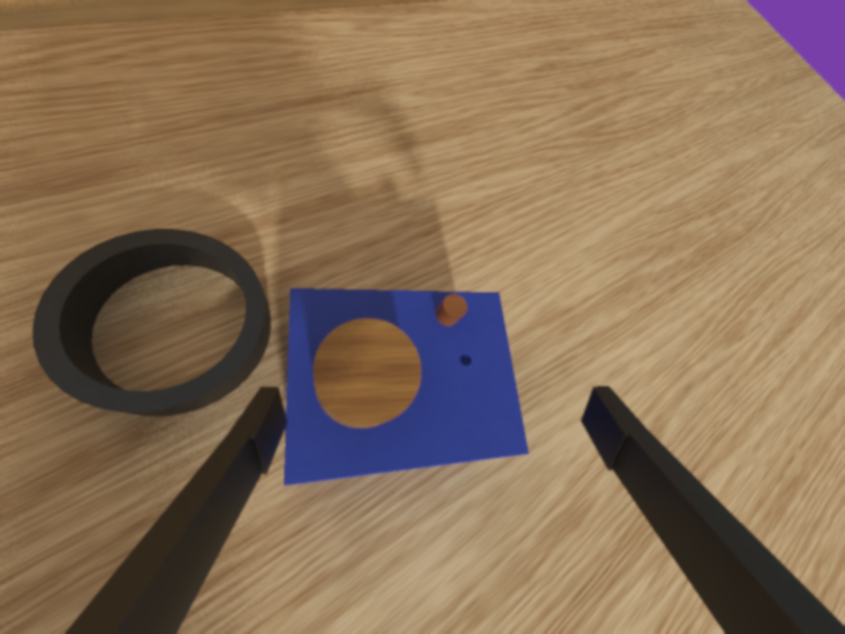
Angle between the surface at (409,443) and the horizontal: 0 deg
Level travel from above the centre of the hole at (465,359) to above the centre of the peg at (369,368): 5 centimetres
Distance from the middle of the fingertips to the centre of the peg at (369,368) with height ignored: 3 centimetres
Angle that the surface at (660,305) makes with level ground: 0 deg
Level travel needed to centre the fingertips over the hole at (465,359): 4 centimetres
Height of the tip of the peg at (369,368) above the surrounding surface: 2 centimetres
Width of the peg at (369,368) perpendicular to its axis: 4 centimetres
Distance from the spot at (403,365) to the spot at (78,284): 16 centimetres
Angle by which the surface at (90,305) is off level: 90 deg
